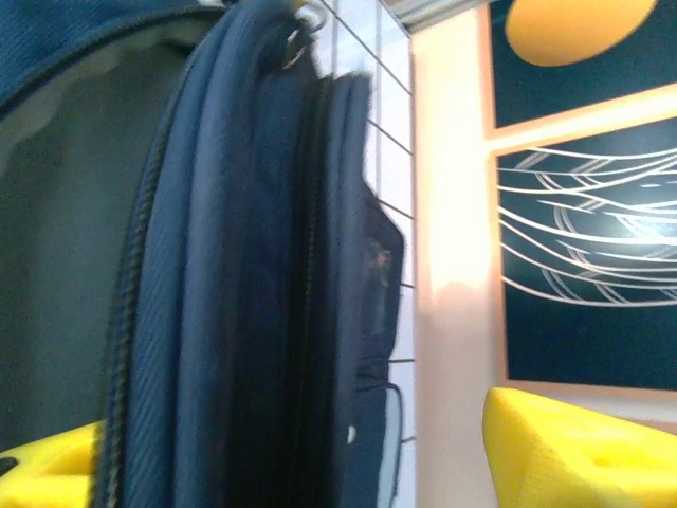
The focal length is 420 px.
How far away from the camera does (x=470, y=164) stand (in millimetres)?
610

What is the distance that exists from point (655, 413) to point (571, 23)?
50.4cm

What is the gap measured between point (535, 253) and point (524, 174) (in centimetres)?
11.1

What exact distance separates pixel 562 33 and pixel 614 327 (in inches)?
15.86

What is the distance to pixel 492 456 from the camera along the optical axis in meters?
0.087

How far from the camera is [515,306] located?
0.541 metres

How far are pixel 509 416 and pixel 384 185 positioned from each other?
0.483 metres

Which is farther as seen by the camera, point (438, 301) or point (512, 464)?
point (438, 301)

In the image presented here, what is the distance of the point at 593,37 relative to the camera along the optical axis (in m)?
0.549

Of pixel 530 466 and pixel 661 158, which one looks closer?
pixel 530 466

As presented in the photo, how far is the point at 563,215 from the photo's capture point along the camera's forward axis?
0.530 m

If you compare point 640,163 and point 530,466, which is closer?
point 530,466

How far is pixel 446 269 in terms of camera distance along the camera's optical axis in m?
0.599

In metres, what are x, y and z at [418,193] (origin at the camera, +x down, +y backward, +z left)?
(-0.099, -0.635, -0.122)

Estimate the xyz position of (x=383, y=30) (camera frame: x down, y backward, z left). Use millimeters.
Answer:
(-324, -589, -64)

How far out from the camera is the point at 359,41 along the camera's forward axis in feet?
1.733

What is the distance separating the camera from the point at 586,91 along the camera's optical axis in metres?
0.542
